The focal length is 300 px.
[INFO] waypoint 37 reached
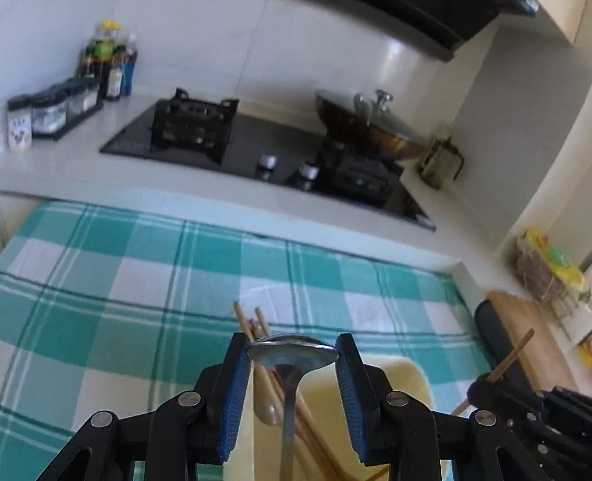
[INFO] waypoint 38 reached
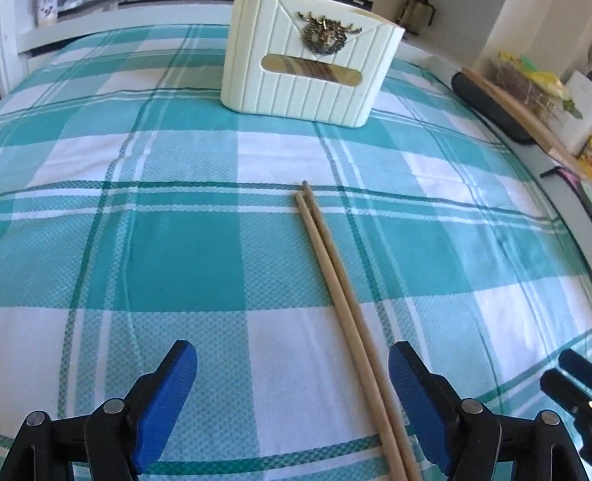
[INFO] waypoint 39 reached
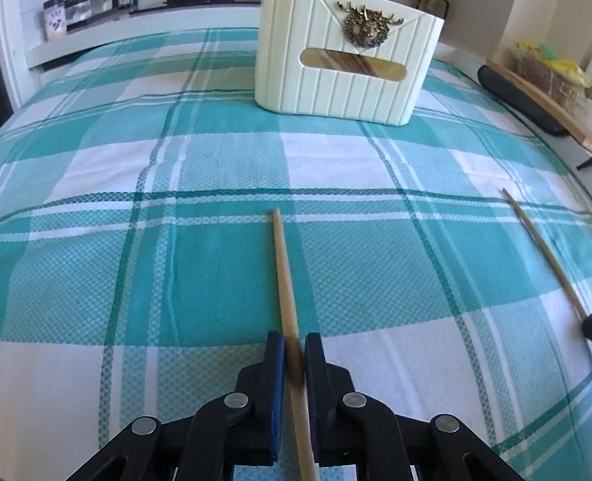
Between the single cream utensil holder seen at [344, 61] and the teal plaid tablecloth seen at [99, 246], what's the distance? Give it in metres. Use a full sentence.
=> The segment joining the single cream utensil holder seen at [344, 61] and the teal plaid tablecloth seen at [99, 246] has a length of 0.228 m.
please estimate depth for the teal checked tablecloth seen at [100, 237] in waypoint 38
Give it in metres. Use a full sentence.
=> The distance between the lens and the teal checked tablecloth seen at [100, 237] in waypoint 38 is 0.155 m.
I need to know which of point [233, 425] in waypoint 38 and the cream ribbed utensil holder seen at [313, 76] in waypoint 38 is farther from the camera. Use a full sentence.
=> Of point [233, 425] in waypoint 38 and the cream ribbed utensil holder seen at [313, 76] in waypoint 38, the one farther from the camera is the cream ribbed utensil holder seen at [313, 76] in waypoint 38.
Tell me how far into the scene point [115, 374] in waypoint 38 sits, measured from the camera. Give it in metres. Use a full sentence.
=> Seen from the camera, point [115, 374] in waypoint 38 lies at a depth of 0.112 m.
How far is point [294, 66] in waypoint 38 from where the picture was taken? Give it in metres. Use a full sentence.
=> The camera is separated from point [294, 66] in waypoint 38 by 0.240 m.
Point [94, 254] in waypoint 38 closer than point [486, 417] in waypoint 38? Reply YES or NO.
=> NO
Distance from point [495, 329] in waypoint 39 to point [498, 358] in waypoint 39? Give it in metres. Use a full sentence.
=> The distance from point [498, 358] in waypoint 39 to point [495, 329] in waypoint 39 is 0.018 m.
